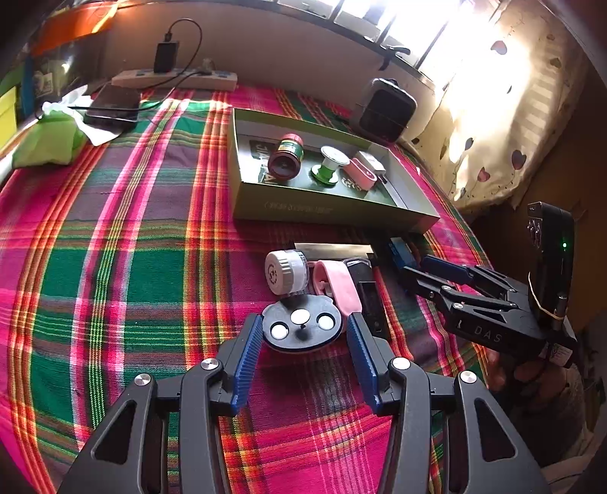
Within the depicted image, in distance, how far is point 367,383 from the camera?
0.076m

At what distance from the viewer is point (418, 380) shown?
6.4 cm

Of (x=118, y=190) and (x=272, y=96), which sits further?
(x=272, y=96)

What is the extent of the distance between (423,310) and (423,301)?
1.2cm

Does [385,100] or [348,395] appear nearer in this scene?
[348,395]

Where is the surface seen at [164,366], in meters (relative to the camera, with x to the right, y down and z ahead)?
(-0.073, 0.057, 0.099)

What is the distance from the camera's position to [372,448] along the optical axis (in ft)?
0.358

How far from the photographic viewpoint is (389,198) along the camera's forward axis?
0.967 feet

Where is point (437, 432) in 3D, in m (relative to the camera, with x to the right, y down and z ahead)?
(0.106, 0.136, 0.122)

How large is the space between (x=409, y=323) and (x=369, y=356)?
4.76 inches

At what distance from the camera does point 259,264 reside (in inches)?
6.26

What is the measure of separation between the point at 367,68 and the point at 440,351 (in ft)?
2.083

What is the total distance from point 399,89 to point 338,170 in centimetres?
27.6

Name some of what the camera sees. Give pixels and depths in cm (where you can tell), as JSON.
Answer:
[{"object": "black disc", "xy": [302, 328], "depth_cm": 12.4}, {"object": "white cap", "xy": [286, 272], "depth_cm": 13.4}, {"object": "phone", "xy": [111, 106]}, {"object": "pink clip", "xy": [337, 285], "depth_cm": 14.6}, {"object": "black block", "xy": [368, 300], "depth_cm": 15.0}, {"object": "curtain", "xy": [512, 126]}]

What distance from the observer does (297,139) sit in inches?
8.86

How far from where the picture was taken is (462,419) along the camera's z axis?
0.045 meters

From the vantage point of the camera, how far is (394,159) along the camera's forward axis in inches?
12.37

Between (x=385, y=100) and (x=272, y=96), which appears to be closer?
(x=385, y=100)
